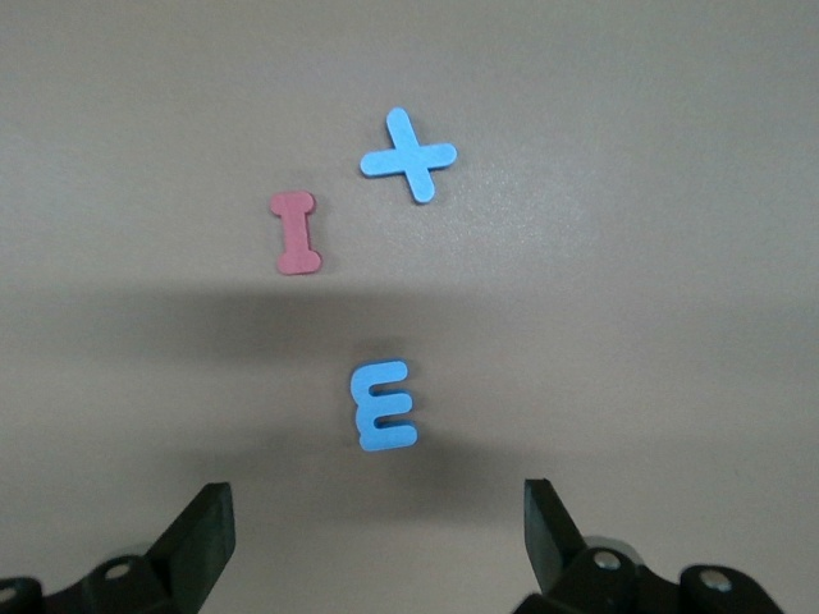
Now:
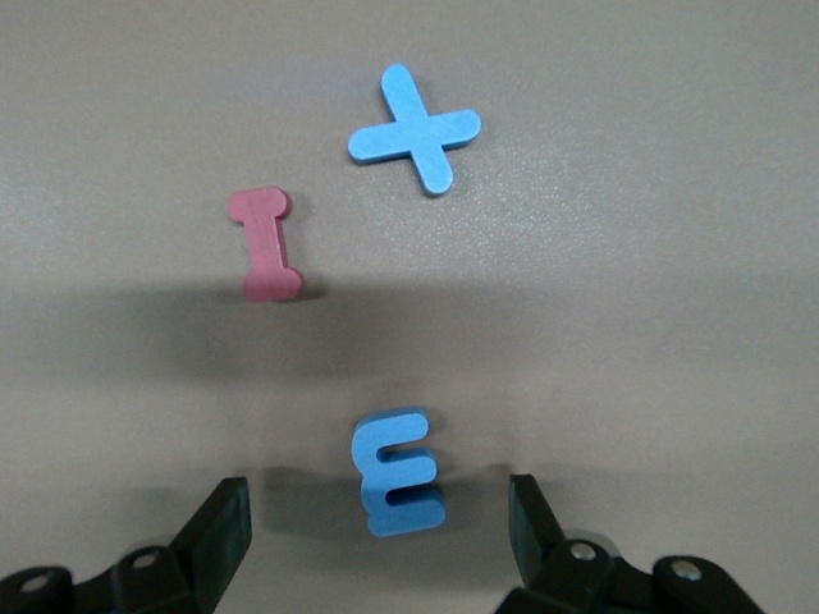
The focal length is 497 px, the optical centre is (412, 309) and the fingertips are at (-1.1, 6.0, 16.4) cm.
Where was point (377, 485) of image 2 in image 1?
[368, 412]
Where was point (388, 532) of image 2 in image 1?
[375, 448]
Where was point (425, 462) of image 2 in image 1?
[405, 398]
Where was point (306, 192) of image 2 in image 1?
[327, 195]
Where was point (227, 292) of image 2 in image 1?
[264, 266]
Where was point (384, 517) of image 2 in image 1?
[372, 436]
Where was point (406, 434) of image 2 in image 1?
[392, 376]
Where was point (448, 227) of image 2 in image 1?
[430, 226]
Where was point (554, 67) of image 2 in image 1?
[513, 114]
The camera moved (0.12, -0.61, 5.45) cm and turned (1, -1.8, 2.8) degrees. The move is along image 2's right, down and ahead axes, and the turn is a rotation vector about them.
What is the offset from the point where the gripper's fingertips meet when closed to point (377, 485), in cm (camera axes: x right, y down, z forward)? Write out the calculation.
Match in image 1: (368, 412)
Lens distortion: small
With the camera's turn undone = (368, 412) rotated by (-1, 1.8, -2.8) degrees = (389, 423)
Parallax in y = 423 − 485 = -62 px
Pixels from centre = 423 − 309 = 114 px
Depth = (focal length × move down − pixels from centre × move ahead) ÷ parallax = (497 × (-0.61) − 114 × 5.45) ÷ (-62) = (-303.17 − 621.3) ÷ (-62) = -924.47 ÷ (-62) = 14.9 cm
Right of the camera = (x − centre x) × depth ÷ focal length = (377 − 412) × 14.9 ÷ 497 = -1.0 cm
Down from the camera = (y − centre y) × depth ÷ focal length = (485 − 309) × 14.9 ÷ 497 = 5.3 cm
From the fingertips = (right, down, depth) − fingertips = (-1.0, 5.3, 14.9) − (-1.1, 6.0, 16.4) = (0.1, -0.7, -1.5) cm
Between the fingers? yes
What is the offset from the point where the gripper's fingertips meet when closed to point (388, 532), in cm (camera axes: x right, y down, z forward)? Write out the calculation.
Match in image 1: (375, 448)
Lens distortion: small
With the camera's turn undone = (375, 448) rotated by (-1, 1.8, -2.8) degrees = (398, 458)
Parallax in y = 458 − 532 = -74 px
Pixels from centre = 458 − 309 = 149 px
Depth = (focal length × move down − pixels from centre × move ahead) ÷ parallax = (497 × (-0.61) − 149 × 5.45) ÷ (-74) = (-303.17 − 812.05) ÷ (-74) = -1115.22 ÷ (-74) = 15.1 cm
Right of the camera = (x − centre x) × depth ÷ focal length = (388 − 412) × 15.1 ÷ 497 = -0.7 cm
Down from the camera = (y − centre y) × depth ÷ focal length = (532 − 309) × 15.1 ÷ 497 = 6.8 cm
From the fingertips = (right, down, depth) − fingertips = (-0.7, 6.8, 15.1) − (-1.1, 6.0, 16.4) = (0.4, 0.8, -1.3) cm
Between the fingers? yes
